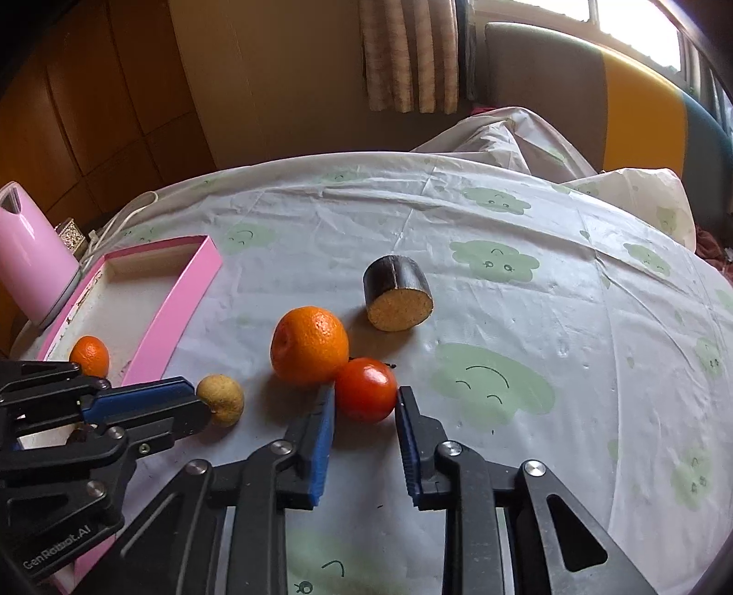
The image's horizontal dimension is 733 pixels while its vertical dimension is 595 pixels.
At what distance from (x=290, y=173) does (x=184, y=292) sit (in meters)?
0.207

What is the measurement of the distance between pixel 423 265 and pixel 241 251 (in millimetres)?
155

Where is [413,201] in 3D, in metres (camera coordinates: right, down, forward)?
(0.043, -0.089, 0.247)

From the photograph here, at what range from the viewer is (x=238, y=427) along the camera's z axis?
0.125 m

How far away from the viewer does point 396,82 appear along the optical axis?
70.2 cm

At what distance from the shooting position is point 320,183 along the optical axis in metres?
0.290

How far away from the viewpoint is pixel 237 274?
209 mm

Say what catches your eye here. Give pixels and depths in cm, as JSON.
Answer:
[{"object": "red tomato", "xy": [366, 390], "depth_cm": 11.2}, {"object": "cloud-print tablecloth", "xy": [504, 228], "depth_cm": 21.3}]

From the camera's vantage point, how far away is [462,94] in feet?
2.460

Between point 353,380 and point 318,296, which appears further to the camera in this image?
point 318,296

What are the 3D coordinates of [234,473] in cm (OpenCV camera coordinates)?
(-3.9, 5.1, 6.5)

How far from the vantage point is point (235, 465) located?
2.69 inches

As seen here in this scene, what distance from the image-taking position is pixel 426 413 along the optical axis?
0.123m

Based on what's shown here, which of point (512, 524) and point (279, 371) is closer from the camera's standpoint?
point (512, 524)

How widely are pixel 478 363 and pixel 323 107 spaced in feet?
4.125

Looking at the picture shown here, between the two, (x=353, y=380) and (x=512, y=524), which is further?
(x=353, y=380)

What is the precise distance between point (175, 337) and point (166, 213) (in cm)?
27.3

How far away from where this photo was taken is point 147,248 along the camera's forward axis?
0.708 ft
